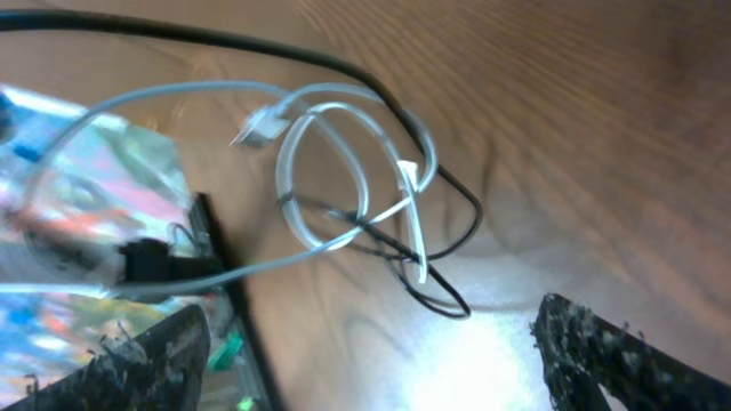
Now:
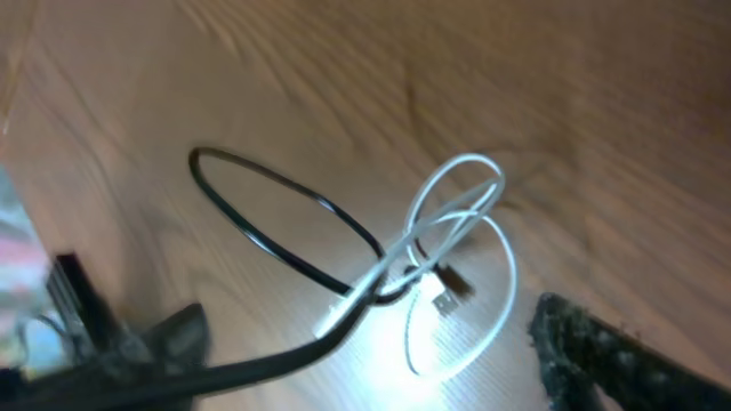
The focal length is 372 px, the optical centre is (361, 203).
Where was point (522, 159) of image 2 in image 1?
[505, 92]
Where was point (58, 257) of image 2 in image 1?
[199, 194]
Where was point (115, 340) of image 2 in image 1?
[226, 252]
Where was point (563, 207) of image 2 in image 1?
[528, 121]
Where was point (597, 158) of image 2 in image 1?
[552, 86]
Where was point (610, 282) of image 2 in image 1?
[553, 169]
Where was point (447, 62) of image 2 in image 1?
[466, 35]
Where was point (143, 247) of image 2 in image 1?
[255, 183]
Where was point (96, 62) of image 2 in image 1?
[246, 61]
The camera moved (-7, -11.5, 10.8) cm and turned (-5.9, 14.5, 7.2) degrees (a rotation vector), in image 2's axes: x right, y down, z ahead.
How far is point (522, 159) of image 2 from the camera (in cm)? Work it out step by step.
Same point in image 1: (505, 92)
Lens distortion: small
Corrected for the turn = (505, 92) rotated by (5.9, -14.5, -7.2) degrees = (391, 45)
Shift in x = 391 - 522 = -131 px
Pixels from centre = 391 - 361 = 30 px
Depth = (focal length · move right - pixels from centre · move ahead) / shift = (372 · (-7) - 30 · 10.8) / (-131) = (-2604 - 324) / (-131) = -2928 / (-131) = 22.4 cm
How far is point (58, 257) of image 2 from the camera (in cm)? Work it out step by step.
Same point in image 1: (199, 194)
Lens distortion: small
Corrected for the turn = (199, 194) rotated by (5.9, -14.5, -7.2) degrees = (66, 181)
Shift in y = 181 - 257 = -76 px
Pixels from centre = 181 - 203 = -22 px
Depth = (focal length · move down - pixels from centre · move ahead) / shift = (372 · (-11.5) - (-22) · 10.8) / (-76) = (-4278 - (-237.6)) / (-76) = -4040.4 / (-76) = 53.2 cm
